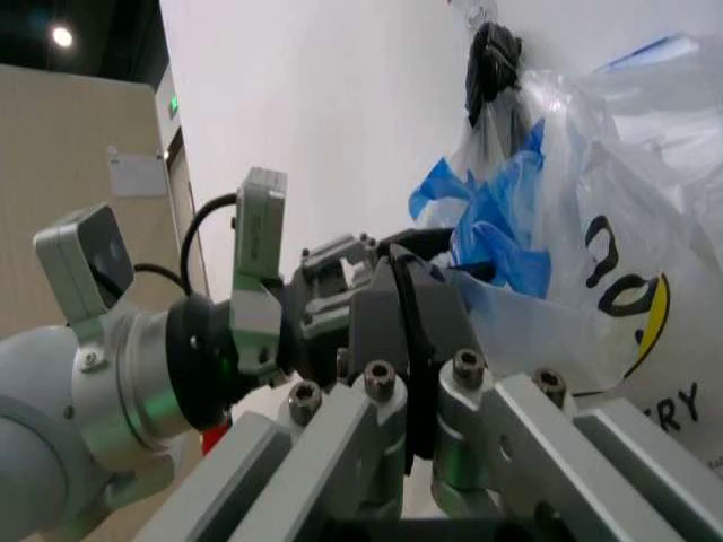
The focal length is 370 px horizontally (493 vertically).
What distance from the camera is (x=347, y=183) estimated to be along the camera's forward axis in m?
0.570

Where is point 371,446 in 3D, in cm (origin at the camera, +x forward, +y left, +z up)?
(7.9, -0.3, -2.8)

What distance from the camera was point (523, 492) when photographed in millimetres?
72

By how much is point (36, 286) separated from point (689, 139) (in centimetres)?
215.8

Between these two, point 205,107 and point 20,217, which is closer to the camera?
point 205,107

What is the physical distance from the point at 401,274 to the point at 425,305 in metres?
0.021

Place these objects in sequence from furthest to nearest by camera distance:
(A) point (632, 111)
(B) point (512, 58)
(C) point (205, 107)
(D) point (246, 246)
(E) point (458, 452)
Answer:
(C) point (205, 107)
(B) point (512, 58)
(A) point (632, 111)
(D) point (246, 246)
(E) point (458, 452)

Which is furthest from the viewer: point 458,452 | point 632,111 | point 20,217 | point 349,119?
point 20,217

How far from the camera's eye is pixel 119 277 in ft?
0.767

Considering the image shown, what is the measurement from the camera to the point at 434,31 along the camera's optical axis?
446mm

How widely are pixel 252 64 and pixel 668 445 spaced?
2.531 ft

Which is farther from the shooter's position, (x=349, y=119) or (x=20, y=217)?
(x=20, y=217)

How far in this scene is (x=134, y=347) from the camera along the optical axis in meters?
0.231

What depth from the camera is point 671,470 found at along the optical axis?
6.1cm

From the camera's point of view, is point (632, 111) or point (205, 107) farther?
point (205, 107)

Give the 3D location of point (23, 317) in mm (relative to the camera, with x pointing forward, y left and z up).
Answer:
(1567, 1450, -140)

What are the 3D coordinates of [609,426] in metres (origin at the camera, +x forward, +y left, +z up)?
(0.071, -0.049, -0.022)

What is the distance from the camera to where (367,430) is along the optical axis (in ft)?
0.252

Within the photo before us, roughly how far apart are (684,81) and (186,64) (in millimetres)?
969

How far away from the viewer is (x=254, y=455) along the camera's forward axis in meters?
0.070

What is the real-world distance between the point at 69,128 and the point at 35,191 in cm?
31.3

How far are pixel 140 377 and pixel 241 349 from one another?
65mm

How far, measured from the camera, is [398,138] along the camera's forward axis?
496 millimetres
